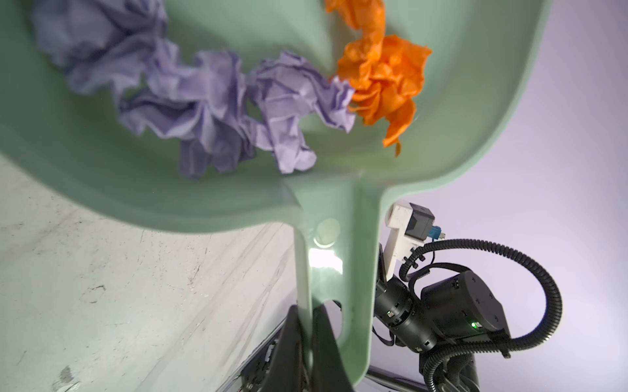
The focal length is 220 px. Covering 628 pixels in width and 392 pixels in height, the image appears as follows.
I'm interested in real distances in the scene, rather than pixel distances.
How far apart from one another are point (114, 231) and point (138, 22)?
0.359 m

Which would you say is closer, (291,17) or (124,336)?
(291,17)

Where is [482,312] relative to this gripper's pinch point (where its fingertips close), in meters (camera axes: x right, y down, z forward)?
(0.182, 0.066, 0.137)

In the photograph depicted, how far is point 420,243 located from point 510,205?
46.0 centimetres

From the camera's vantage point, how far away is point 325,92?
0.241 feet

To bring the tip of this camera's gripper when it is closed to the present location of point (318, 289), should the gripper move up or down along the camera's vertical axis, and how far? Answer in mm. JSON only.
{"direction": "up", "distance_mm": 18}

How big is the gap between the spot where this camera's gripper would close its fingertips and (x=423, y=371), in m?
0.287

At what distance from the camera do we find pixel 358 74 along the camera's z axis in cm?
7.7

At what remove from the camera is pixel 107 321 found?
301mm

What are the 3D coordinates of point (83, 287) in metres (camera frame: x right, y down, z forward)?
(-0.286, 0.113, 0.281)

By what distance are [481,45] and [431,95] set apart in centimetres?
2.0

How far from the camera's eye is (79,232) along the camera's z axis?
0.280 meters

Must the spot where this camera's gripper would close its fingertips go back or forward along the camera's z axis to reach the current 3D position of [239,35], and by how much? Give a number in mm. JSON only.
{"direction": "back", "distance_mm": 28}

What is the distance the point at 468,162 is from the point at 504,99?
0.077ft

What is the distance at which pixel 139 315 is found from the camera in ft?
1.093

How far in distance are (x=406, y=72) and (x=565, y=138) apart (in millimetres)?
656

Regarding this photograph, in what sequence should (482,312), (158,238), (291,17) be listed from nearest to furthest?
(291,17)
(482,312)
(158,238)

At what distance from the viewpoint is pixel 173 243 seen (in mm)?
382

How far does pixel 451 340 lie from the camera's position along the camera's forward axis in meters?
0.263

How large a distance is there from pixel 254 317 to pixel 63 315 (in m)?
0.352

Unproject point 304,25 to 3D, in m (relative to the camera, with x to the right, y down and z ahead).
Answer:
(-0.001, -0.051, 0.072)

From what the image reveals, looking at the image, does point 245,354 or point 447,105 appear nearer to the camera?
point 447,105

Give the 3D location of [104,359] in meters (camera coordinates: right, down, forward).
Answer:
(-0.274, 0.209, 0.297)

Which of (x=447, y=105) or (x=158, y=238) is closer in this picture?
(x=447, y=105)

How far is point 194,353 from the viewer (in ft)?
1.330

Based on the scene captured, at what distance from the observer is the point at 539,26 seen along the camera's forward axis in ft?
0.224

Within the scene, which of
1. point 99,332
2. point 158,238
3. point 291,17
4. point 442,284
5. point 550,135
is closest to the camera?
point 291,17
